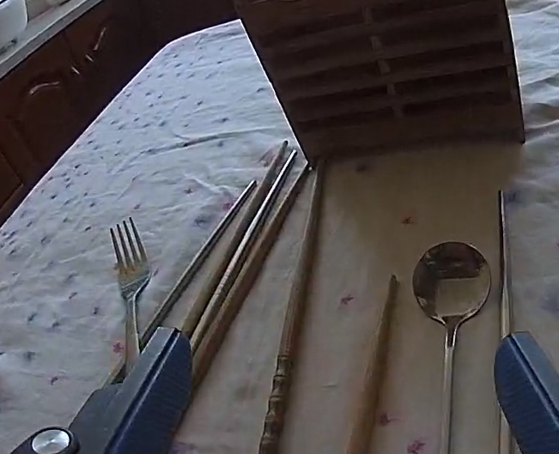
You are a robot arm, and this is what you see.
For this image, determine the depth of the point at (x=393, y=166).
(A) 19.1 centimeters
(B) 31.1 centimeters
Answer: B
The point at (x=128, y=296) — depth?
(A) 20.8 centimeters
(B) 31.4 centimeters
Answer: B
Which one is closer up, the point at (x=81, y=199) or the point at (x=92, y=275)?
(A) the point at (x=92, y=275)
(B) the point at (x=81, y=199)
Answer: A
